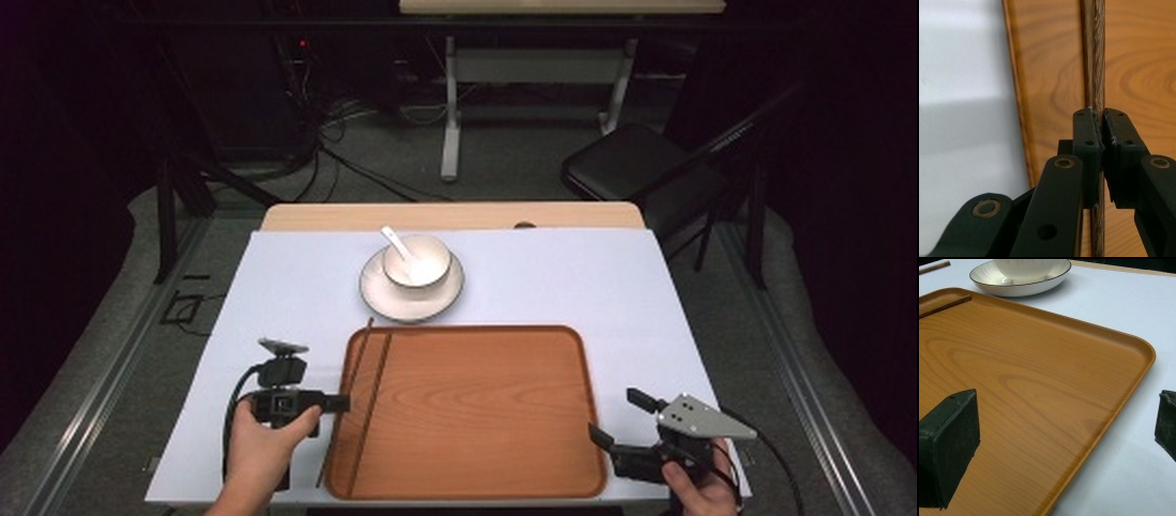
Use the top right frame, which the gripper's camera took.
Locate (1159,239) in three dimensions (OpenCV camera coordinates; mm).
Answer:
(31, 31, 61)

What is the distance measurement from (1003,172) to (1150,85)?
0.414 ft

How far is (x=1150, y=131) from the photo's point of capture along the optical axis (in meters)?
0.170

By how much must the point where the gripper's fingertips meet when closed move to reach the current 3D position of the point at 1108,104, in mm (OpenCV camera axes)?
(15, -24, 47)

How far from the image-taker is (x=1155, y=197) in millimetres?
58

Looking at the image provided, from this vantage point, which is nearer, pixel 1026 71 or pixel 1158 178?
pixel 1158 178

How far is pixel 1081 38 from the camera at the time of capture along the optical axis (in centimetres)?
15.6

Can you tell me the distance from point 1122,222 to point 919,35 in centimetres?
16.4

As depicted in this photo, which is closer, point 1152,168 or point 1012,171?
point 1152,168

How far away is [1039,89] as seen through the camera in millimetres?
144

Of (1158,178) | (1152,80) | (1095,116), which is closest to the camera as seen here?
(1158,178)

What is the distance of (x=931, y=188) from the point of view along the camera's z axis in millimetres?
126

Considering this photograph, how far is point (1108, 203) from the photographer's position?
6.03 inches

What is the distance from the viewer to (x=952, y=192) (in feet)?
0.423

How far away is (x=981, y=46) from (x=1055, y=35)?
0.150 feet

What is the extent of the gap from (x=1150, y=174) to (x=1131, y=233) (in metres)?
0.117

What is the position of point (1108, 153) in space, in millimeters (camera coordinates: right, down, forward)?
(22, 9, 83)

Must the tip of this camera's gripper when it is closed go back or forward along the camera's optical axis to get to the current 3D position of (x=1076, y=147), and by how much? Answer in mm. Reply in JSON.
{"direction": "back", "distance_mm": 35}

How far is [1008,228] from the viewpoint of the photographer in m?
0.061

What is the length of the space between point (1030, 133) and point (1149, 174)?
87mm

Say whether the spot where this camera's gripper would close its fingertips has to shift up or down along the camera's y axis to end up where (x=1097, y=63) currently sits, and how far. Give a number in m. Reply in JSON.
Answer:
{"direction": "up", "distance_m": 0.033}

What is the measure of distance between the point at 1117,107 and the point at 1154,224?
105 millimetres

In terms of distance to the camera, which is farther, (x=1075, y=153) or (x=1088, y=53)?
(x=1088, y=53)

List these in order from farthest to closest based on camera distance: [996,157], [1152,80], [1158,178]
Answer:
[1152,80] → [996,157] → [1158,178]

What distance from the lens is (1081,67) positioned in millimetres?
154

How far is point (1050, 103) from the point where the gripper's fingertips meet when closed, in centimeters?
4.9

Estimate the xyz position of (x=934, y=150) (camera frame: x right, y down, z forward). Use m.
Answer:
(-0.057, 0.011, 0.128)
